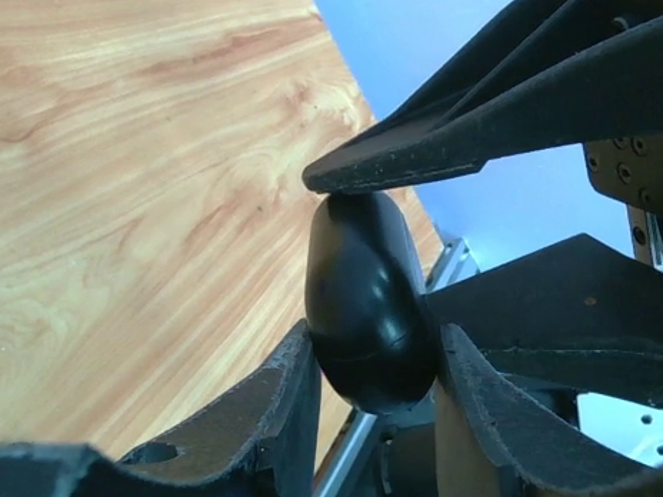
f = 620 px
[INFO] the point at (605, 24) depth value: 13 cm
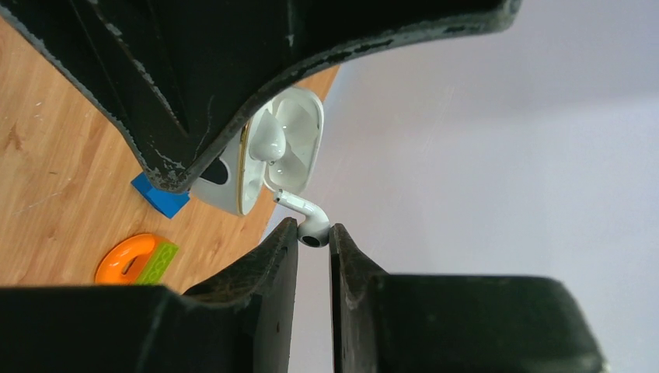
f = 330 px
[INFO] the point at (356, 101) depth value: 73 cm
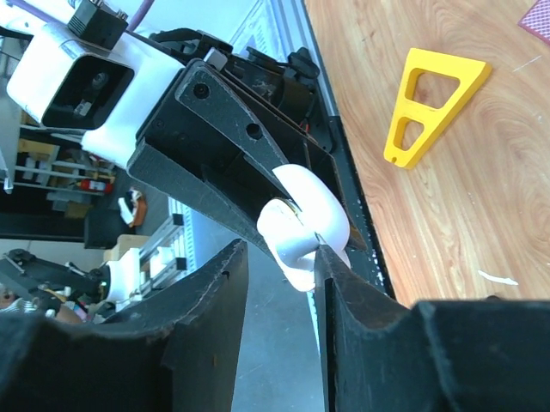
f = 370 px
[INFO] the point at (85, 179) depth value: 467 cm
